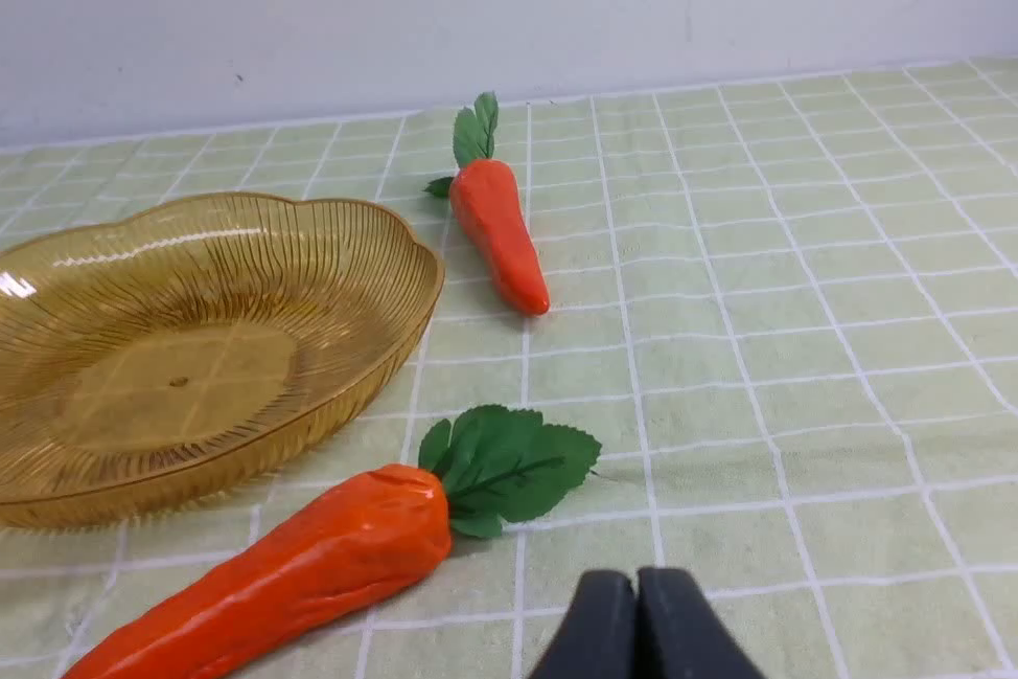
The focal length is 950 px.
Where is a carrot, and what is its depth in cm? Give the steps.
Position in the image: (363, 542)
Edges: (264, 536), (314, 627)
Size in the image = sqrt((314 - 264)**2 + (627 - 536)**2) = 104 px
Physical size ~ 3.2 cm
Distance = focal length * physical size / size in the image = 950 * 3.2 / 104 = 29.2 cm
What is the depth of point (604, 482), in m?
0.351
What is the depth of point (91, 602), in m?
0.322
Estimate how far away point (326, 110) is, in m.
0.734
